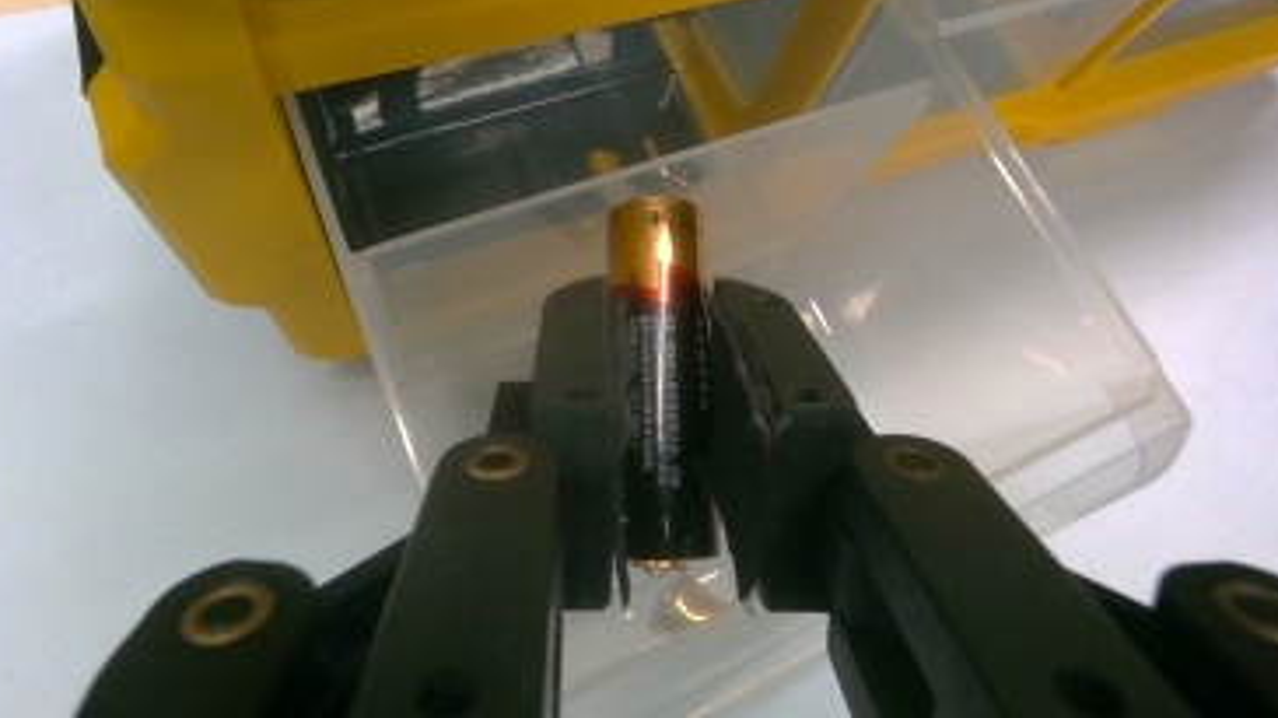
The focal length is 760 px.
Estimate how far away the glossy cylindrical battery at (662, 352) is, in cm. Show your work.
Actual size ~ 4.8 cm
Opposite edges: (654, 197), (673, 557)
Size in the image = sqrt((673 - 654)**2 + (557 - 197)**2) = 361 px
Depth = focal length * actual size / size in the image = 760 * 4.8 / 361 = 10.1 cm
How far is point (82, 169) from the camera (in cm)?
22.3
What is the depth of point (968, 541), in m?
0.06
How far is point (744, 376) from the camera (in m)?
0.08
